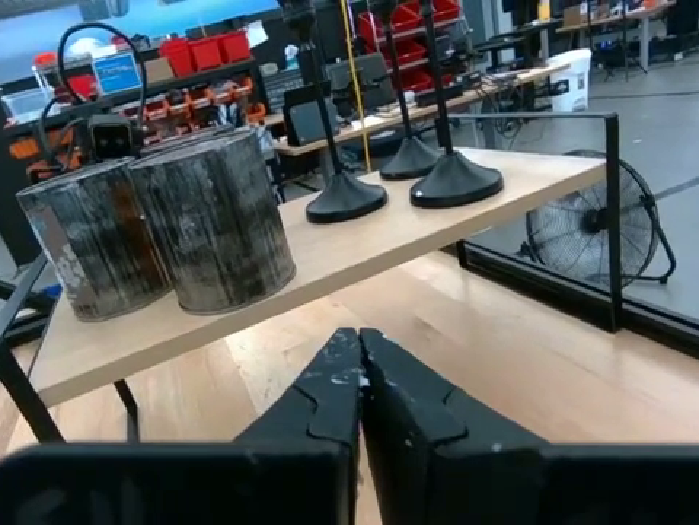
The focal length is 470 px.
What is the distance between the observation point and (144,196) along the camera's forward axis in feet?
0.81

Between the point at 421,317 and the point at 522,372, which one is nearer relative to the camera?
the point at 522,372

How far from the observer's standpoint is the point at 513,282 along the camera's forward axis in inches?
20.60

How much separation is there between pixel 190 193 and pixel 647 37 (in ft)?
20.82

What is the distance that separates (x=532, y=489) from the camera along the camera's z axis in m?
0.04

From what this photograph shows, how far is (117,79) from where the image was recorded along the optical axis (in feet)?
7.17

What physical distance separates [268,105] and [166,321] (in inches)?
106.83

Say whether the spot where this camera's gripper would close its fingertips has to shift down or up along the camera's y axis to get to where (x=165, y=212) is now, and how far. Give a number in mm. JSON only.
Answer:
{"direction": "up", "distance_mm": 47}

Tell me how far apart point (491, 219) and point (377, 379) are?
265 millimetres

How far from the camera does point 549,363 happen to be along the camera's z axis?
1.287ft

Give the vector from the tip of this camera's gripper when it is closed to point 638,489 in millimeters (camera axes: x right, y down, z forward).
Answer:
(20, -3, -74)

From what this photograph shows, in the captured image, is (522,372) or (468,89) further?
(468,89)

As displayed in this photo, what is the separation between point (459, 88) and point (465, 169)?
9.808 feet

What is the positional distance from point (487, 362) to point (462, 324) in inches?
2.60

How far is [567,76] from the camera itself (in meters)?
3.79

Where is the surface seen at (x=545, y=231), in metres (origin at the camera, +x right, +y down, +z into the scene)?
(0.832, -0.134, 2.092)

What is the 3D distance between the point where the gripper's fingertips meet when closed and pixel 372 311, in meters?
0.42

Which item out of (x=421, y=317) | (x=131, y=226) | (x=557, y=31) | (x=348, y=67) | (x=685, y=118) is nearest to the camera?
(x=131, y=226)

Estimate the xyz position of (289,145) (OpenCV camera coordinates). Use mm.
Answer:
(-349, -667, 2663)

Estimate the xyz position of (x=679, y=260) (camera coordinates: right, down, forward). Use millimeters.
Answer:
(1514, -10, 2297)

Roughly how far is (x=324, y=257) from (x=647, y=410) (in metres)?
0.24

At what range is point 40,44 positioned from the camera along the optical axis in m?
3.71

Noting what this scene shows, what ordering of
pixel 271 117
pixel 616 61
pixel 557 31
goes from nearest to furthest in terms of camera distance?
pixel 271 117, pixel 557 31, pixel 616 61

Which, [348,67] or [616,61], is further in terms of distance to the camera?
[616,61]

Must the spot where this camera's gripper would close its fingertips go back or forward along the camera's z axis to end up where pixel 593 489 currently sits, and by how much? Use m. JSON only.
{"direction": "back", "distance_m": 0.074}

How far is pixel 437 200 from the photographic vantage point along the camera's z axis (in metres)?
0.34

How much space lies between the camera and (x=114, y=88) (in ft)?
7.19
